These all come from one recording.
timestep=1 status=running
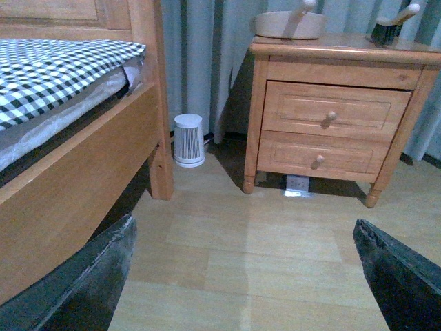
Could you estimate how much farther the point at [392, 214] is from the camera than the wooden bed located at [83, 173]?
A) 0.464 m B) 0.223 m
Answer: A
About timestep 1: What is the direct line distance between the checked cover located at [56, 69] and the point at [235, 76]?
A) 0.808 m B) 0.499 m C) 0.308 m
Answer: A
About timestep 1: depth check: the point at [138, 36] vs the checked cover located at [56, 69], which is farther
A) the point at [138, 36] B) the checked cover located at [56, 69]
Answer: A
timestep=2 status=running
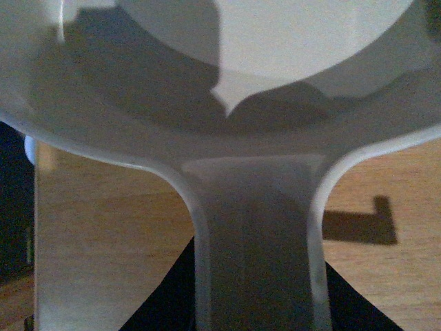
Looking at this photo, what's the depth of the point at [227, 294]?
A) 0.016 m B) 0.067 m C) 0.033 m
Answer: B
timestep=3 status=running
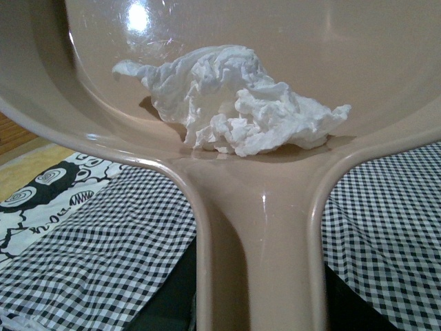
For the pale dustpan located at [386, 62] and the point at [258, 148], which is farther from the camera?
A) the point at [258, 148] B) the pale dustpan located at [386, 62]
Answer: B
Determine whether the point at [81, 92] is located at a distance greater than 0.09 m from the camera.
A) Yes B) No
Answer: A
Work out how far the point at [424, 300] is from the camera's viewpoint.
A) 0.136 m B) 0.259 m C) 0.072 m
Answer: C
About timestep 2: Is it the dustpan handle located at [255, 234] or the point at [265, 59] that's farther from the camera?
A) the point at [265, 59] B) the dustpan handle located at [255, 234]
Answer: A
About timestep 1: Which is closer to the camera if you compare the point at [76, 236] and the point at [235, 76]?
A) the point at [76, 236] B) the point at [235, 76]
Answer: A
